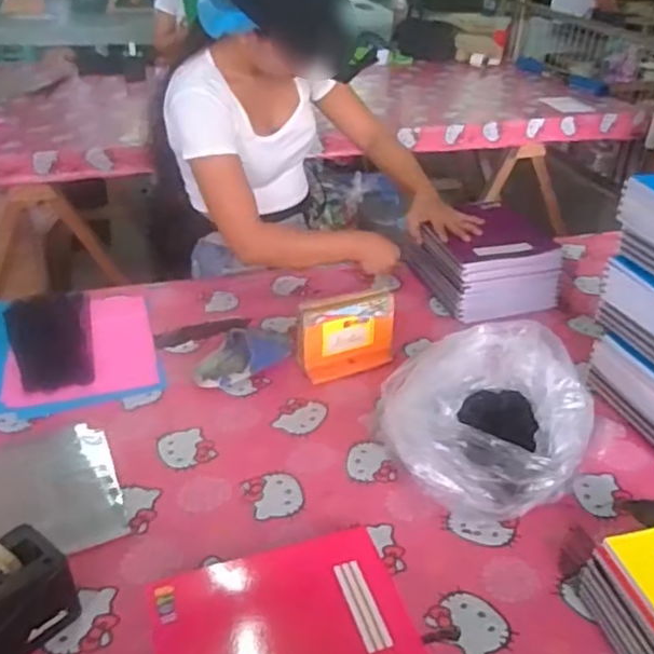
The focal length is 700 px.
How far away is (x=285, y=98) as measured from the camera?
4.741 feet

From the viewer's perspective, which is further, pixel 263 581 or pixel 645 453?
pixel 645 453

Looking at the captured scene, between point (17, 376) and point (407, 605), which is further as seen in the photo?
point (17, 376)

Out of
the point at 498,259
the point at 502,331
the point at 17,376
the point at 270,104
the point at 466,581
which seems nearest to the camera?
the point at 466,581

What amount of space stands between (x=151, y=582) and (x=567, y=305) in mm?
908

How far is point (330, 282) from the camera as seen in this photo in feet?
4.684

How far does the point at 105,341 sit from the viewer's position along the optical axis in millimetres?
1223

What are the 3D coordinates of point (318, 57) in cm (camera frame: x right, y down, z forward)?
(-1.2, -46.5, 122.3)

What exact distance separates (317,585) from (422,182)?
90.3cm

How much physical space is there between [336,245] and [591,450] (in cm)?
66.1

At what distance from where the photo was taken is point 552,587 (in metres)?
0.788

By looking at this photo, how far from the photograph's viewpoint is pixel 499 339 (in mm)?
1029

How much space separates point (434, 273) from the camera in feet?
4.477

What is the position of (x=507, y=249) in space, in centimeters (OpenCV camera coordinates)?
(33.5, -14.3, 127.5)

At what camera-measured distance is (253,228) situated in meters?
1.377

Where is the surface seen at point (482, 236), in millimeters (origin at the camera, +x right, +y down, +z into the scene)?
(309, -178, 1367)

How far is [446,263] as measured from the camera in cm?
128.6

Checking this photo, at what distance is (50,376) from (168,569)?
1.499 feet

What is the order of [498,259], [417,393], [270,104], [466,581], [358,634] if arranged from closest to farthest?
[358,634], [466,581], [417,393], [498,259], [270,104]

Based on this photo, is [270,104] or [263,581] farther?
[270,104]

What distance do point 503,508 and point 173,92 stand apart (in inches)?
38.84

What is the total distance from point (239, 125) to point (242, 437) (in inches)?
23.98

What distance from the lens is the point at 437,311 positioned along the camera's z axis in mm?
1366
